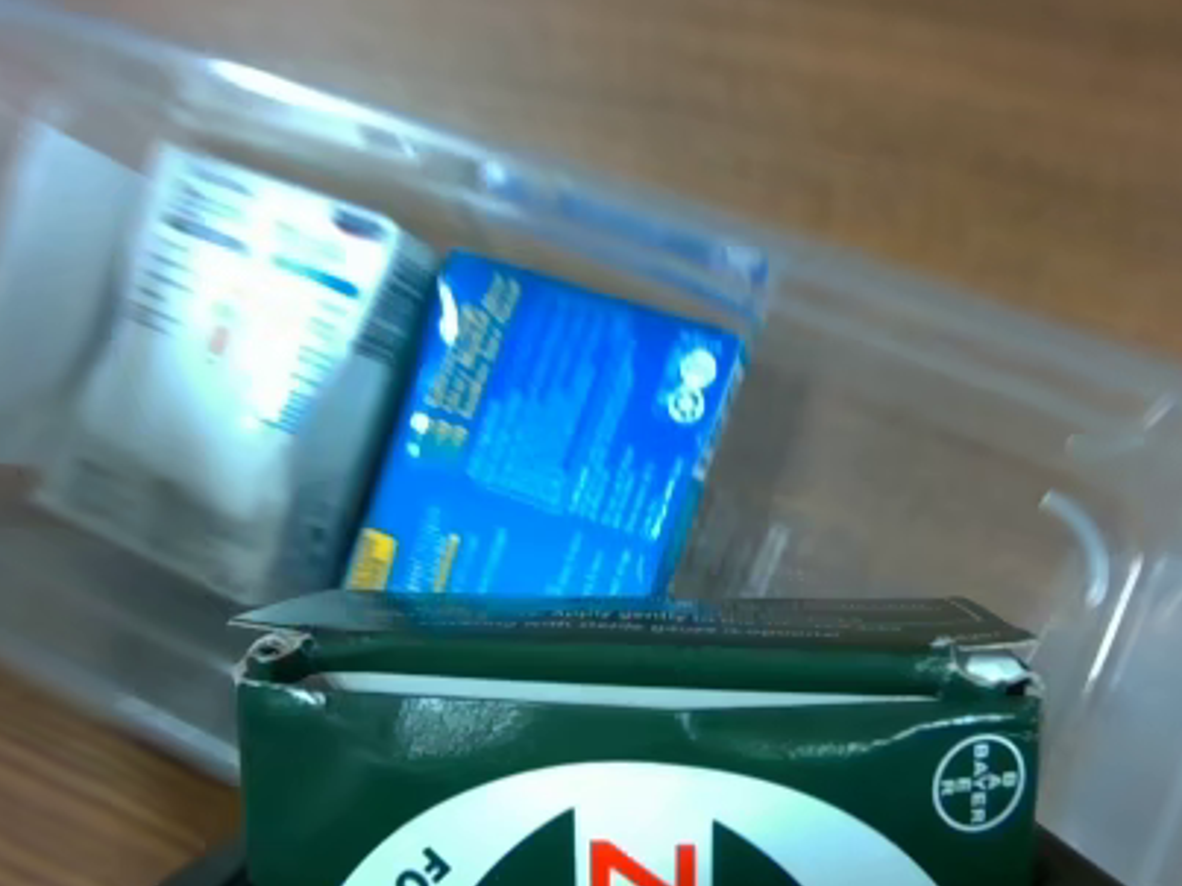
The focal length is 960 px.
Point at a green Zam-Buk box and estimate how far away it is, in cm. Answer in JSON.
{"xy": [626, 811], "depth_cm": 7.1}
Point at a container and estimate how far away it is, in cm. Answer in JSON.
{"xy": [978, 459], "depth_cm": 25.5}
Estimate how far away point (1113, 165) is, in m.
0.254
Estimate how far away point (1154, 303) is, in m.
0.250
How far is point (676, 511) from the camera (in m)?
0.232
